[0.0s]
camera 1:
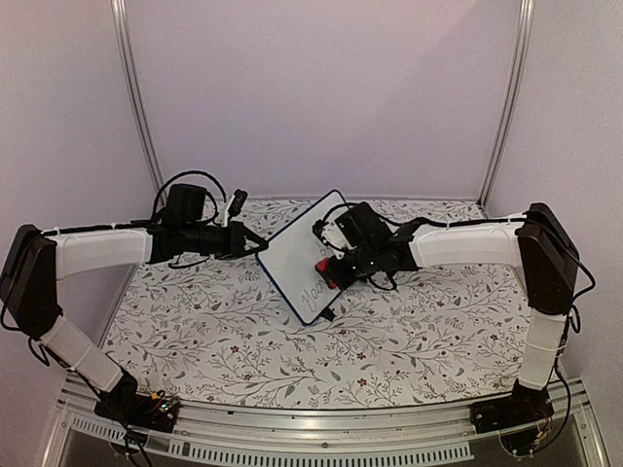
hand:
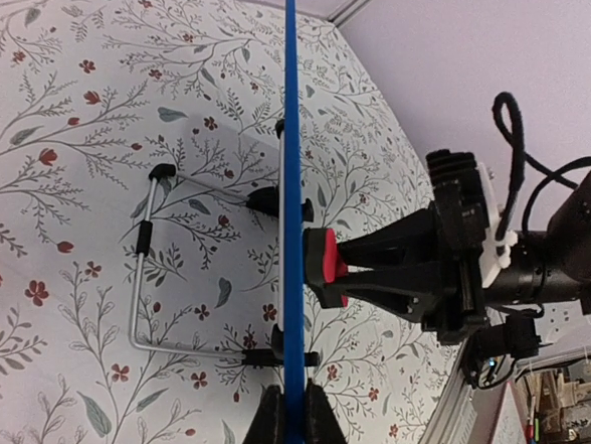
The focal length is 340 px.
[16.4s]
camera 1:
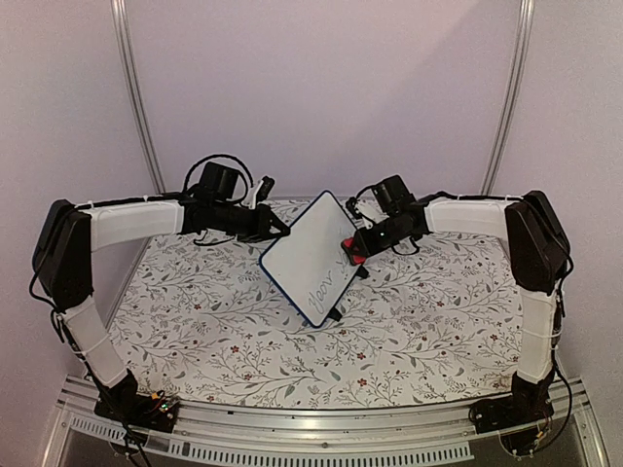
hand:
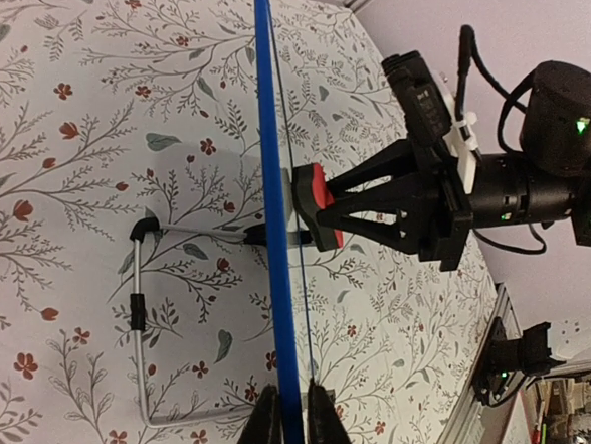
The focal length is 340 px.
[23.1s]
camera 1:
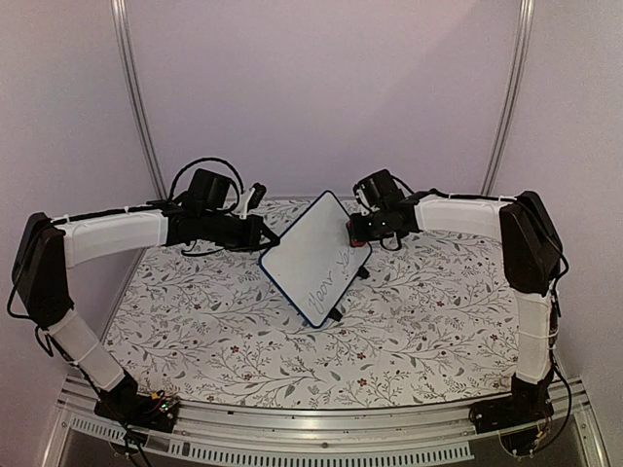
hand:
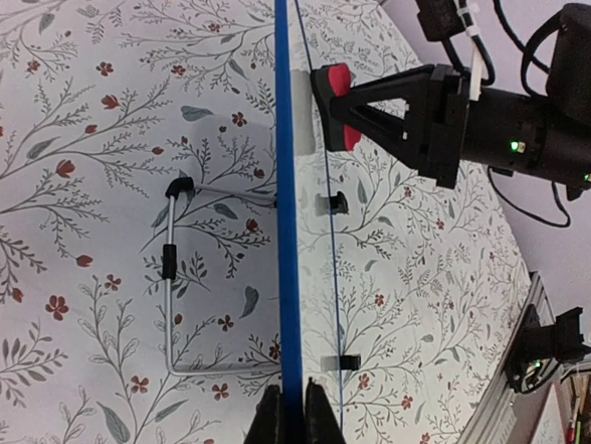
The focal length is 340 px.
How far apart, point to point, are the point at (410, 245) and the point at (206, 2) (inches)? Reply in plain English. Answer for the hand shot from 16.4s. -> Between the point at (410, 245) and the point at (206, 2), the distance is 14.7 inches.
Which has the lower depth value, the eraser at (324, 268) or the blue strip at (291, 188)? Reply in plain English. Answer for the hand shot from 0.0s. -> Of the blue strip at (291, 188) and the eraser at (324, 268), the one nearer the lens is the blue strip.
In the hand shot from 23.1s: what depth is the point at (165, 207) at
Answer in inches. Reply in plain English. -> The distance between the lens and the point at (165, 207) is 10.2 inches.
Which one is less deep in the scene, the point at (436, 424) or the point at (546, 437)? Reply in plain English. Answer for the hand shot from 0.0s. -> Between the point at (436, 424) and the point at (546, 437), the one more in the foreground is the point at (436, 424).
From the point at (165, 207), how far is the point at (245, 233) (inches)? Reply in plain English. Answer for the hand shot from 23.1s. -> Taking depth into account, the point at (165, 207) and the point at (245, 233) are 2.8 inches apart.
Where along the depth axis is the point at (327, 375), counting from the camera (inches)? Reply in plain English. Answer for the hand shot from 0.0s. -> The distance from the camera to the point at (327, 375) is 12.6 inches.
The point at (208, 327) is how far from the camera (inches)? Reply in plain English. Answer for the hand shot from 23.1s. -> The distance between the lens and the point at (208, 327) is 9.8 inches.
